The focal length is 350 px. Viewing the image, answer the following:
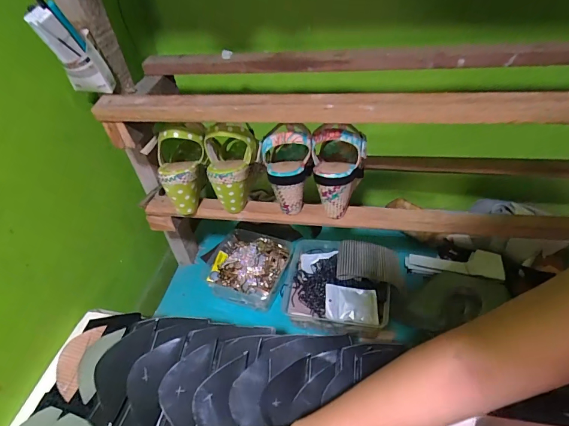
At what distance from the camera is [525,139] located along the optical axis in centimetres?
60.7

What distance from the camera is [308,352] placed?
503 mm

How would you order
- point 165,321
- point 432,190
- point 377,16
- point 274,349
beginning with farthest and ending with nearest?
point 432,190 > point 377,16 > point 165,321 > point 274,349

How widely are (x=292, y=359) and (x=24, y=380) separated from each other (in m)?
0.387

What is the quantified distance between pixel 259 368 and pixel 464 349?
11.37 inches

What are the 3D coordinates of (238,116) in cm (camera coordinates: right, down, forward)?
(-6.3, -13.0, 47.5)

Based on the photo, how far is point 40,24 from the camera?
1.362 ft

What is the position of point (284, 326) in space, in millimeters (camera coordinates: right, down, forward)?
(-1, 227, 698)

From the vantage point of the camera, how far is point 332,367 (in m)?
0.483

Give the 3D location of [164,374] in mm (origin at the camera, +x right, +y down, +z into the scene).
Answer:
(-171, 230, 499)

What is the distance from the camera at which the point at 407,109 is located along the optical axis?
429mm

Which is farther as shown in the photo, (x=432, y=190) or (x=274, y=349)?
(x=432, y=190)

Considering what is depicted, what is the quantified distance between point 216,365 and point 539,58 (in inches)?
25.31

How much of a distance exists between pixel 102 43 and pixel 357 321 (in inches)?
24.40

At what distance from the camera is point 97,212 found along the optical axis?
0.672m

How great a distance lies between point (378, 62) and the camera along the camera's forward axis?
0.538 meters

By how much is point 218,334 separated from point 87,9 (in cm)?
50.1

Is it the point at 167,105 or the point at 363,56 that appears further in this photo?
the point at 363,56

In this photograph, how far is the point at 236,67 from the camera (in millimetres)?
594

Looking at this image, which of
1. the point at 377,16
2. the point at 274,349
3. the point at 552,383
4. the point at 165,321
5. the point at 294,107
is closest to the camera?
the point at 552,383

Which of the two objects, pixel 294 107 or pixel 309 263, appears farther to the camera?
pixel 309 263

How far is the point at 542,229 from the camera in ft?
1.720

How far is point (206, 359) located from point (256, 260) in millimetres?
260
